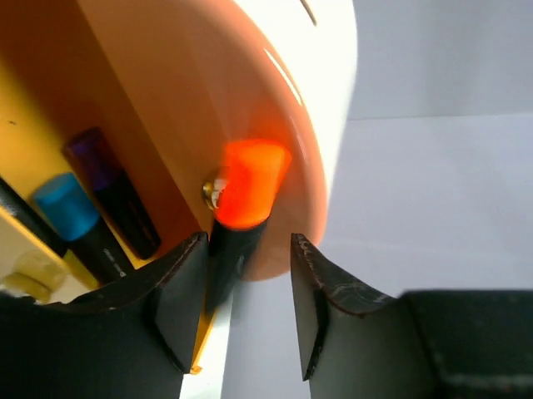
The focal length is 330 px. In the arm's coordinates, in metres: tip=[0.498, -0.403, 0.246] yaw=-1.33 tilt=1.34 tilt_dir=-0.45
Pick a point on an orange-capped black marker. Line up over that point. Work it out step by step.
Orange-capped black marker: pixel (250, 187)
Going straight down, the gripper lands at: (75, 228)
Gap right in the picture ≈ -0.011 m (measured parallel to the ground, though from here the point appears right of the landing spot)
Gap up in the picture ≈ 0.023 m
Picture right, in the arm's axes = (cos(yaw), sin(yaw)) = (cos(-1.33), sin(-1.33)) = (0.238, -0.971)
Picture up, in the arm's axes = (-sin(yaw), cos(yaw)) = (0.971, 0.238)
Move = gap right · picture right + gap up · picture up = -0.011 · (0.238, -0.971) + 0.023 · (0.971, 0.238) = (0.020, 0.016) m
Goal = tip + move = (0.498, -0.403) + (0.020, 0.016) = (0.518, -0.387) m
Length of the move = √(0.020² + 0.016²) = 0.026 m
Lined up before the move (within 0.02 m)? 0.026 ≥ 0.02, so no
